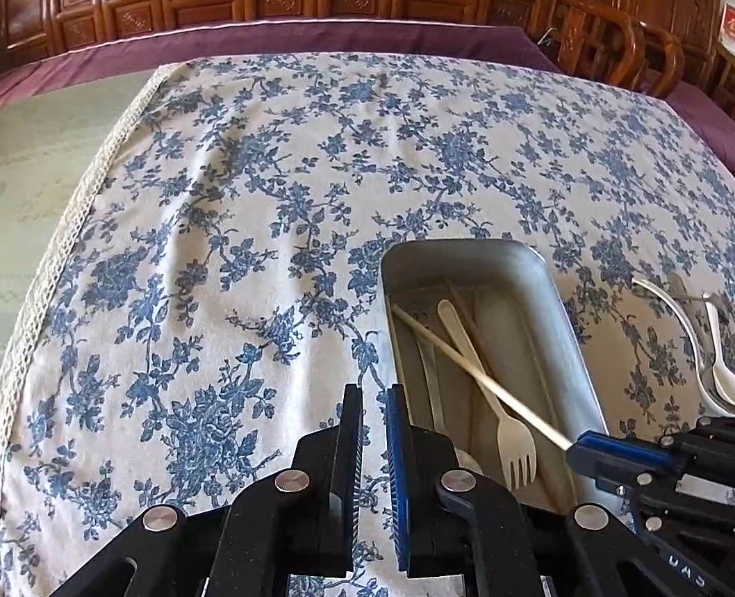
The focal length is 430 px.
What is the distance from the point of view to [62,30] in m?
0.945

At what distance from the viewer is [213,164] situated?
409 millimetres

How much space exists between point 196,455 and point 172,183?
0.274m

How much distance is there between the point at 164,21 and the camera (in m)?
1.009

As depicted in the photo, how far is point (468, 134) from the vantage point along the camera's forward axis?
47.9 centimetres

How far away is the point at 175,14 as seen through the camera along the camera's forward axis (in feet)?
3.286

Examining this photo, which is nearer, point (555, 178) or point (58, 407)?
point (58, 407)

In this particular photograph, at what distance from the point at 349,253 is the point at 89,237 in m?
0.255

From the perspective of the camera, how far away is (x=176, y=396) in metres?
0.267

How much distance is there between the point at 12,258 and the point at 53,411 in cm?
20.3

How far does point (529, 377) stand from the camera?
0.291 metres

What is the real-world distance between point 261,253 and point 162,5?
1193 mm

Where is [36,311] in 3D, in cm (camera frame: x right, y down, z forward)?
(-29.3, 1.2, 29.5)

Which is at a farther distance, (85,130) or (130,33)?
(130,33)

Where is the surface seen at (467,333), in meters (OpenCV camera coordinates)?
(0.073, 0.026, 0.308)

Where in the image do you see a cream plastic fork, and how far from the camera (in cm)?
[515,443], 23.8 cm

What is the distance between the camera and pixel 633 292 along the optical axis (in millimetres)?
347

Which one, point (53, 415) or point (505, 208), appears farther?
point (505, 208)
